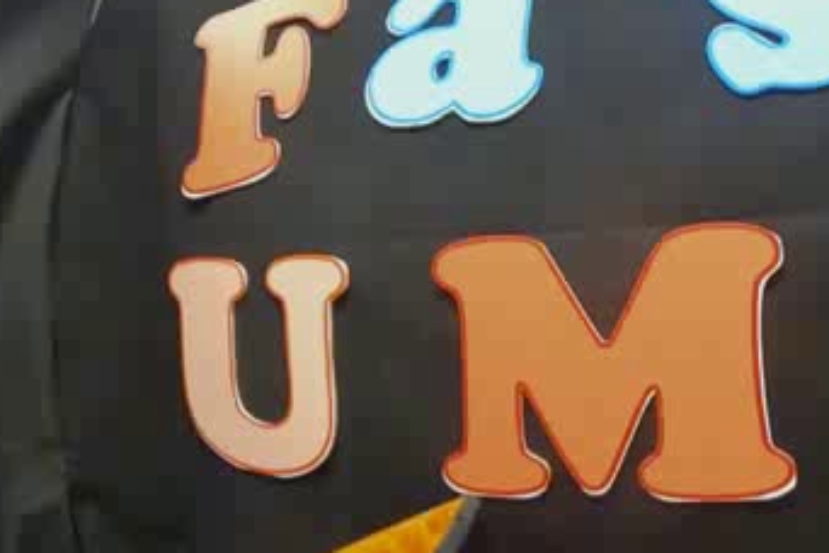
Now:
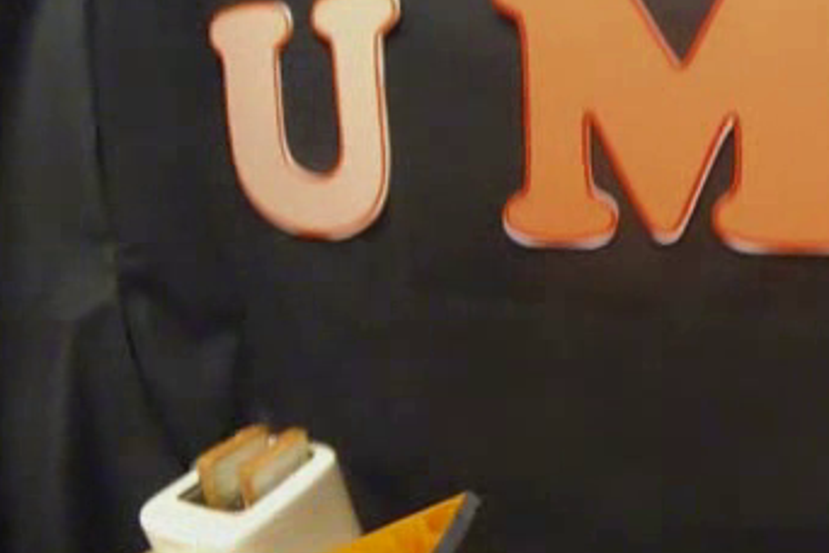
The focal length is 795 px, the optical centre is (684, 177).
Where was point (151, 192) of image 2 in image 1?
[105, 417]
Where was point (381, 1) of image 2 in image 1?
[331, 270]
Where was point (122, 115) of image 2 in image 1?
[81, 339]
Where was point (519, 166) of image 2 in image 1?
[458, 427]
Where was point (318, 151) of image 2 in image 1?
[268, 400]
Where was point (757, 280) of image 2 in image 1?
[682, 521]
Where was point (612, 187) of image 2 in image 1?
[543, 449]
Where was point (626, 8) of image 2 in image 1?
[555, 292]
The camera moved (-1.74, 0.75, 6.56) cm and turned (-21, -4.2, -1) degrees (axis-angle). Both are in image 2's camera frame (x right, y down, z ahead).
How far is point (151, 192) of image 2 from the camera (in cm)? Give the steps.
In image 1: (105, 417)
Lens distortion: too large to triangulate
Depth by eye ≈ 85.9 cm
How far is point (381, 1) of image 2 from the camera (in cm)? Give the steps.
In image 1: (331, 270)
Lens distortion: too large to triangulate
Depth by eye ≈ 76.2 cm
